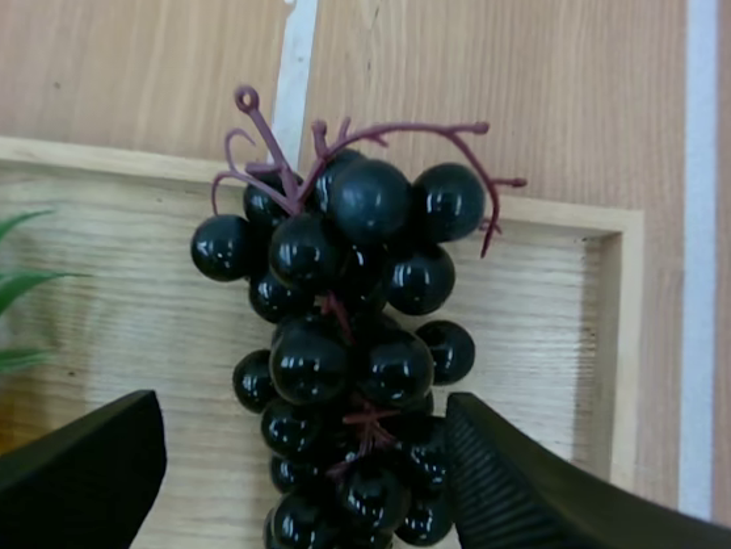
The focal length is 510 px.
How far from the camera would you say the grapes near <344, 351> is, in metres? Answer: 0.124 m.
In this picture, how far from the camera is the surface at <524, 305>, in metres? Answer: 0.183 m.
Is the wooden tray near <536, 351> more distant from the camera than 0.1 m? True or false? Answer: True.
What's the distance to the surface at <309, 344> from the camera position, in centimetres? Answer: 12.2 cm.
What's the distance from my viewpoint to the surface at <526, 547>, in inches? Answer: 2.8 in.
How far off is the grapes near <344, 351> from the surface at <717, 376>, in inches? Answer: 5.9 in.
